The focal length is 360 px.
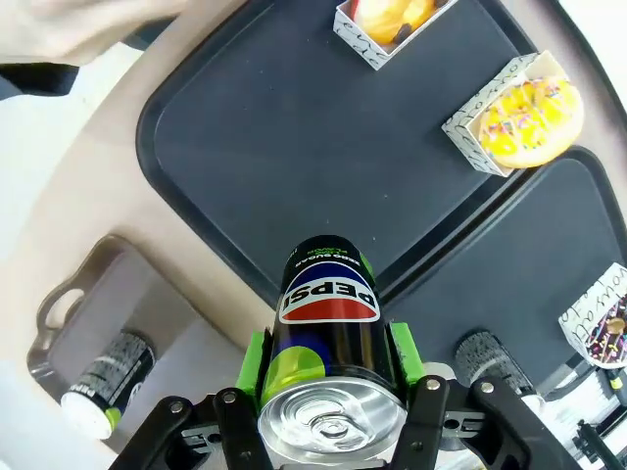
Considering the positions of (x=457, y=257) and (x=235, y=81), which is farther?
(x=457, y=257)

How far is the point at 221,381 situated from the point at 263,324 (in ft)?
0.287

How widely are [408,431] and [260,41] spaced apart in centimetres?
28.5

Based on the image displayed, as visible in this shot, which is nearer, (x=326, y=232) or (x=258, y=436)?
(x=258, y=436)

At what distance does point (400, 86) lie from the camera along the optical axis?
0.883ft

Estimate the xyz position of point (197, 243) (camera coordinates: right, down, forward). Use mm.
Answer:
(-105, 3, 311)

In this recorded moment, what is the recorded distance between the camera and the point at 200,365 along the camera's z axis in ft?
1.133

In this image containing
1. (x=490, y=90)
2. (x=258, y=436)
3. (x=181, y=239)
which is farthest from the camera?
(x=181, y=239)

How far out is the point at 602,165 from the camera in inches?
10.93

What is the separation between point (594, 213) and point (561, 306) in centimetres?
11.1

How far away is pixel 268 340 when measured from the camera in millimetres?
137

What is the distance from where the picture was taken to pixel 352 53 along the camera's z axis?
26.1 cm

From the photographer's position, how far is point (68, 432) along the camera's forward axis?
0.402 meters

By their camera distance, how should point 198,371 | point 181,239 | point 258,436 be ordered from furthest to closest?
point 198,371 > point 181,239 > point 258,436

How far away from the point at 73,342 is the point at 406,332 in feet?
1.291

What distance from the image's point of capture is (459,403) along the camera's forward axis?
0.305 ft

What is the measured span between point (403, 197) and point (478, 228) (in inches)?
3.15

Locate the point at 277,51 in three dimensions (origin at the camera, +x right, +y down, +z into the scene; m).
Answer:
(-0.029, -0.154, 0.261)

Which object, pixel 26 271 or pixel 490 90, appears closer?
pixel 490 90

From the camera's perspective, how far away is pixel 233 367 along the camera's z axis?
345mm

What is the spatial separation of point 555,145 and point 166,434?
0.839 feet

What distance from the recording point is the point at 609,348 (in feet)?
0.867

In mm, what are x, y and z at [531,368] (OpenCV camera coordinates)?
(264, 156, 354)
